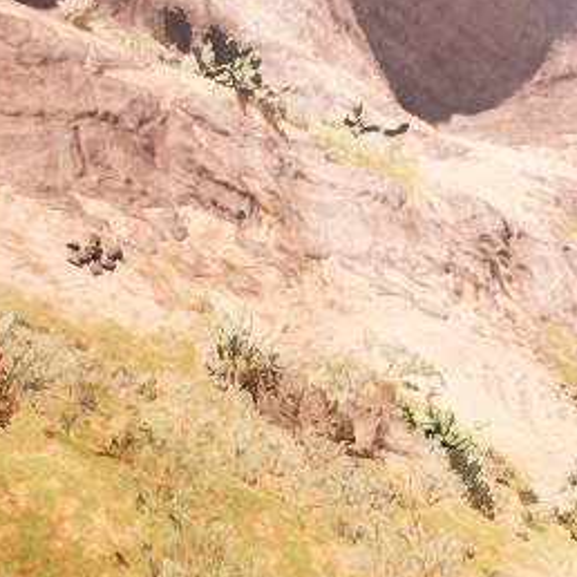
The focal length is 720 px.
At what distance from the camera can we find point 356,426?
448 cm

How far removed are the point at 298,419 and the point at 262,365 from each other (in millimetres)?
506

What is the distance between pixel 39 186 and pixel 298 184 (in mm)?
2663

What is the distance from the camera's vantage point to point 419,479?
425 cm

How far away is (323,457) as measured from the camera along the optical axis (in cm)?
401

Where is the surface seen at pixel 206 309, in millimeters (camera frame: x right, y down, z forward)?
(-638, 181, 5367)

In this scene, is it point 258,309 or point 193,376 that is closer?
point 193,376

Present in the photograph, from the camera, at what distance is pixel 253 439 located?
4.04 meters

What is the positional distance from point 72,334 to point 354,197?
4.10 meters

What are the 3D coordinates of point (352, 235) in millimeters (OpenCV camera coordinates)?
(604, -494, 7374)

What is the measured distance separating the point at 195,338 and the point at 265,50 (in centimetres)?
655

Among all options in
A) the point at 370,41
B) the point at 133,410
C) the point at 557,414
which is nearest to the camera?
the point at 133,410

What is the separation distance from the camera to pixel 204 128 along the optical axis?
7068 millimetres

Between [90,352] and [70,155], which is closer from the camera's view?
[90,352]

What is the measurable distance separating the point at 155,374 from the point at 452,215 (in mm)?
5115

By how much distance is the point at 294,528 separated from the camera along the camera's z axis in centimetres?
335

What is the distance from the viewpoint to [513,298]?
811cm

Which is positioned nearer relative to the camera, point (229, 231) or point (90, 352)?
point (90, 352)

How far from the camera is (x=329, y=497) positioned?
370 centimetres

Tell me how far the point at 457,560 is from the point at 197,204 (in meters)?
4.09

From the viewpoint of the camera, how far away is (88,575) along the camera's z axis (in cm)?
246

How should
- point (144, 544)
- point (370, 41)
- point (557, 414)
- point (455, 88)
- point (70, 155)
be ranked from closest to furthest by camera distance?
point (144, 544) → point (70, 155) → point (557, 414) → point (370, 41) → point (455, 88)

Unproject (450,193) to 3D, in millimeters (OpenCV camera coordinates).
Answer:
(1848, -1067, 8719)
